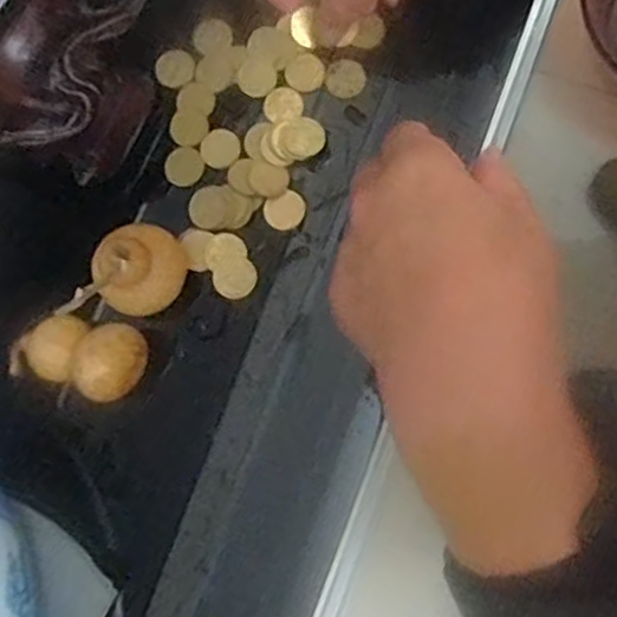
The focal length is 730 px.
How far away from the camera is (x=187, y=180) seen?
1.198 ft

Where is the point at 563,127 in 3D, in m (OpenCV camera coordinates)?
(0.287, -0.205, 0.785)

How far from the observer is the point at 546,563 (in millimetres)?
202

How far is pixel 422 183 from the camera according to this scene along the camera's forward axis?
245 millimetres

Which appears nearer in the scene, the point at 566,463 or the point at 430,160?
the point at 566,463

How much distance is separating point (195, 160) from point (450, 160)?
15.5 centimetres

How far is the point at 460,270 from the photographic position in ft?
0.733

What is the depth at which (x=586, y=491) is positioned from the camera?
0.203 metres

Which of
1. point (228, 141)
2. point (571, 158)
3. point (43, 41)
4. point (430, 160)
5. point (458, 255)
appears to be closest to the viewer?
point (458, 255)

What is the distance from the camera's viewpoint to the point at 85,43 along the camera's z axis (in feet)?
1.082

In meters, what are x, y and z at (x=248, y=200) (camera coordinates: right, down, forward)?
(-0.028, -0.053, 0.356)

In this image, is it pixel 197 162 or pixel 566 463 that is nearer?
pixel 566 463

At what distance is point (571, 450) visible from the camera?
0.205m

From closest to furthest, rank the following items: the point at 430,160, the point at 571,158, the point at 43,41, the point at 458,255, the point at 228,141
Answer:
the point at 458,255, the point at 430,160, the point at 43,41, the point at 228,141, the point at 571,158

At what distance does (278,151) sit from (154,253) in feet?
0.248

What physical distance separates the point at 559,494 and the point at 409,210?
0.329 ft

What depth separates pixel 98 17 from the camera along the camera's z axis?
1.111ft

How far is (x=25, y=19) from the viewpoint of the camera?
0.323m

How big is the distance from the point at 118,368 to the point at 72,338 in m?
0.028

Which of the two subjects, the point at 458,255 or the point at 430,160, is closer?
the point at 458,255

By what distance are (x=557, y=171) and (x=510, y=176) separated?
0.558m

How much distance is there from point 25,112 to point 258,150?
0.336 ft

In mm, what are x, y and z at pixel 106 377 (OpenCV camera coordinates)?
(-84, 28, 329)
